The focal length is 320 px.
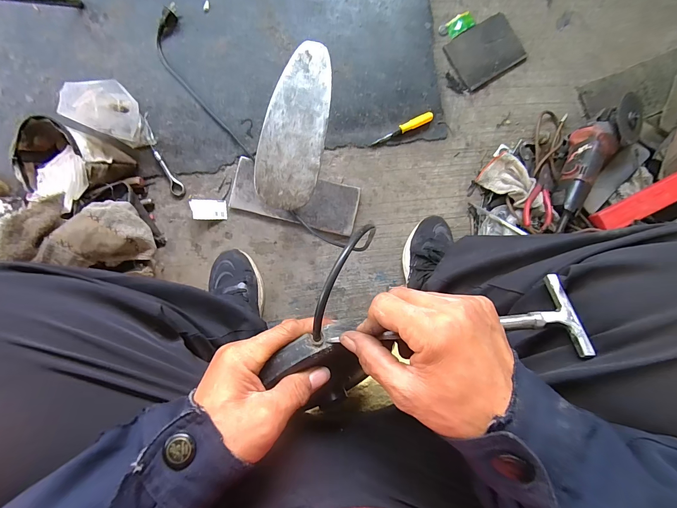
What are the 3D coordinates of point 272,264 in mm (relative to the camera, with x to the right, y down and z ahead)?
(-130, 21, 627)

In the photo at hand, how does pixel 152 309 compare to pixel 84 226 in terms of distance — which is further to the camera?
pixel 84 226

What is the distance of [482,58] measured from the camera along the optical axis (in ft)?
2.056

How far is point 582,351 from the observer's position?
0.235 meters

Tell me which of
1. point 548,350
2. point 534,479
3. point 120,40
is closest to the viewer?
point 534,479

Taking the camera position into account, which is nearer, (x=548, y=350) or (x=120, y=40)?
(x=548, y=350)

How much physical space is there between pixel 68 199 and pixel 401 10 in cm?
66.5

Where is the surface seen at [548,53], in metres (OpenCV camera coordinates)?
(0.422, -0.404, 0.638)

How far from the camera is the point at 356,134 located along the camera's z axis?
62.4 cm

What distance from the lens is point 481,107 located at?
0.644 meters

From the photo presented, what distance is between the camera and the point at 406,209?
0.650 metres

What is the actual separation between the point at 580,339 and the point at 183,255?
1.974 feet

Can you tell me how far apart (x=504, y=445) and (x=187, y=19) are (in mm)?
749

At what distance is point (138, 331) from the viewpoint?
26.2cm

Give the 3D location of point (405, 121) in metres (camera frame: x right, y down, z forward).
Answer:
(0.132, -0.262, 0.626)

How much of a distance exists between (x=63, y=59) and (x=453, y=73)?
2.343ft

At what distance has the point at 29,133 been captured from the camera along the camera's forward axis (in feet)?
1.630

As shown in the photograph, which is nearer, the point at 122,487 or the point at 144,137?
the point at 122,487

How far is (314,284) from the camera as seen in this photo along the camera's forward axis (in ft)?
2.086

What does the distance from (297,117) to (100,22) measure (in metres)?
0.550

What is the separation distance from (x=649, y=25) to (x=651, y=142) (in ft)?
0.793

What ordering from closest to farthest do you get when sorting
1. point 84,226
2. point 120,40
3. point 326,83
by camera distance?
point 326,83
point 84,226
point 120,40

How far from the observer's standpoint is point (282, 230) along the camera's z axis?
2.051ft
